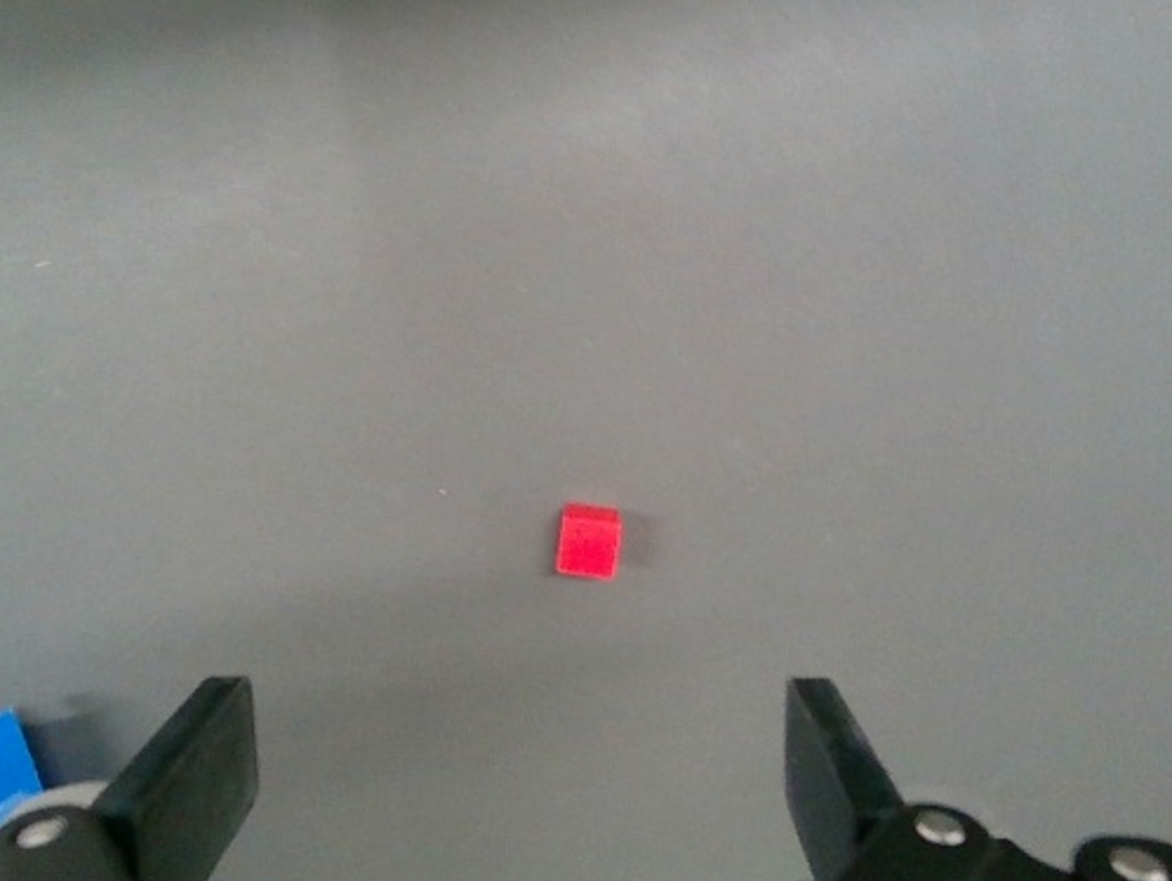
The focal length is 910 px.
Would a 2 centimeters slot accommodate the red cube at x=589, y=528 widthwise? no
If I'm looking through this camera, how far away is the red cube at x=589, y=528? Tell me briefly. The red cube at x=589, y=528 has a depth from the camera of 56.5 centimeters.
